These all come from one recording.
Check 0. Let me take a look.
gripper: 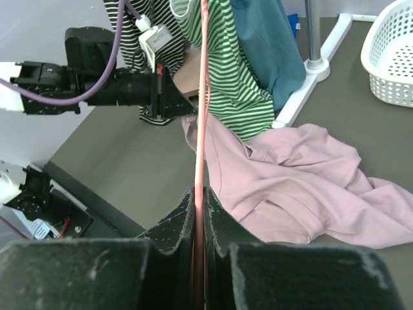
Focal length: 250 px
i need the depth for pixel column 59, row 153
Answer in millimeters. 785 mm.
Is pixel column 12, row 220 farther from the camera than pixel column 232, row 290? Yes.
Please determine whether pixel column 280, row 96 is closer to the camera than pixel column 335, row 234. No.
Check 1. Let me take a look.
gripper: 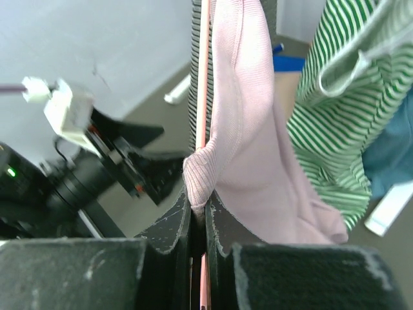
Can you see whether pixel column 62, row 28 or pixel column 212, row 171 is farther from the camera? Pixel column 62, row 28.
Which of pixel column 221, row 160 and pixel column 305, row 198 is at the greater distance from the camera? Pixel column 305, row 198.
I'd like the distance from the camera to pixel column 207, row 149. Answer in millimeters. 119 mm.
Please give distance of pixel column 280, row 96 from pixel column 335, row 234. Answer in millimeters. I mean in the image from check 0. 302 mm.
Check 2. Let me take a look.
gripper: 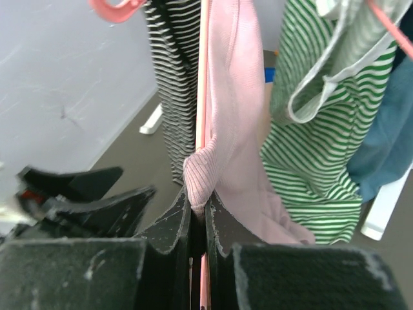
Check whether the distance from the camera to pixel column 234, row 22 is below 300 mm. Yes.
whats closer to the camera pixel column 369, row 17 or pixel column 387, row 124 Pixel column 369, row 17.
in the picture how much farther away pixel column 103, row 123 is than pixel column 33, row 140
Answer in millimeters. 139 mm.
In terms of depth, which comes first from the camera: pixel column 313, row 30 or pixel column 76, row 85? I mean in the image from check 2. Pixel column 313, row 30.
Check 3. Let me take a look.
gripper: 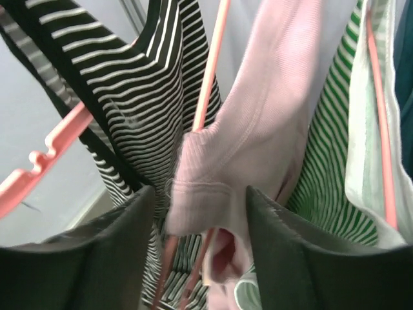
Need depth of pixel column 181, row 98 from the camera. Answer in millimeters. 267 mm.
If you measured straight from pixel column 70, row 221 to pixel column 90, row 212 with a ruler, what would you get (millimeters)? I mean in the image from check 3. 94 mm.
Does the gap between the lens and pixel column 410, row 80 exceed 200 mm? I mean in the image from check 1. Yes.
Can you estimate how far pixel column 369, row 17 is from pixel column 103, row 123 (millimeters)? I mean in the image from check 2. 701 mm.
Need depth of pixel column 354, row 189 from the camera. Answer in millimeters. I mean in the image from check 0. 393 mm.
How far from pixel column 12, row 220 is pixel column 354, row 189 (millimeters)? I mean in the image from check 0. 835 mm.
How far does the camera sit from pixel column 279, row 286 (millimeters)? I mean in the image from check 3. 83 mm.
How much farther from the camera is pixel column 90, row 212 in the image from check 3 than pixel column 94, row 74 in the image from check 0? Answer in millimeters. 201 mm.
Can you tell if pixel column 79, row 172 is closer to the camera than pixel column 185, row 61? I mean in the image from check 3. No.
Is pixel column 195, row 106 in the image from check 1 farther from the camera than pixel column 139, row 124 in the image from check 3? Yes.
